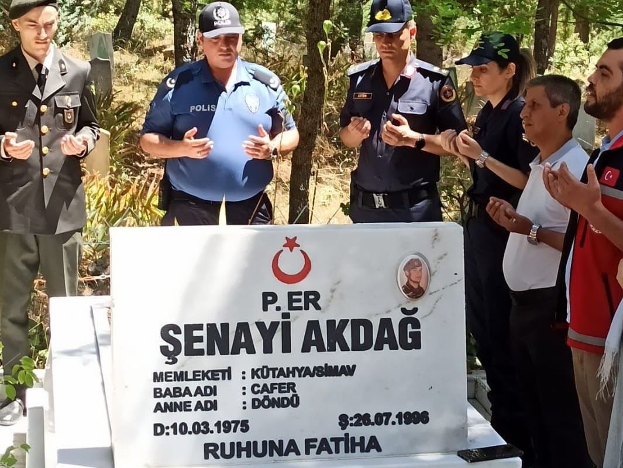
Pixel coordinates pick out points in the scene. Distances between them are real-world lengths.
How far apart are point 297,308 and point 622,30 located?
240 cm

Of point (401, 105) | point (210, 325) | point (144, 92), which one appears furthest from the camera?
point (144, 92)

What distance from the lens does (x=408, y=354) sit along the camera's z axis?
3318 millimetres

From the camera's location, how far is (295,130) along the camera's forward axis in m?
5.35

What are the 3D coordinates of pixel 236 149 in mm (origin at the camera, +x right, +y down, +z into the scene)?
(-368, -418, 5127)

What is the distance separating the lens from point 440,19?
14.1 feet

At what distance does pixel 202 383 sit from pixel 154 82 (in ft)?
40.7

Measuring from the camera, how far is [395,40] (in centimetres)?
517

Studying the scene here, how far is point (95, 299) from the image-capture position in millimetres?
5320

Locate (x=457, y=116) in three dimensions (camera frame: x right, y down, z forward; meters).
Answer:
(0.73, -0.59, 5.16)

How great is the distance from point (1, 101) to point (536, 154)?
2684 mm

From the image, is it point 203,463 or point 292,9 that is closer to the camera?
point 203,463

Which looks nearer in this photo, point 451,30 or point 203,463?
point 203,463

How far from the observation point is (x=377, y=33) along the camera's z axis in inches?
202

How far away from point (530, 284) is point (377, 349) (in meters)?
1.05

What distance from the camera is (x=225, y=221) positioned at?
15.5 ft

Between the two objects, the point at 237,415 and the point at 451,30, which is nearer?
the point at 237,415

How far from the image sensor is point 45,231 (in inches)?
209

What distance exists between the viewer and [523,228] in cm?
403

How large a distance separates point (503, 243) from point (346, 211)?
203cm

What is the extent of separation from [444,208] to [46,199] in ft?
10.5

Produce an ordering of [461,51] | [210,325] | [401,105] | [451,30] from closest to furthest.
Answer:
1. [210,325]
2. [451,30]
3. [401,105]
4. [461,51]

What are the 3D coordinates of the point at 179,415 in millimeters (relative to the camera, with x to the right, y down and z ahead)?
(-410, 564, 3223)
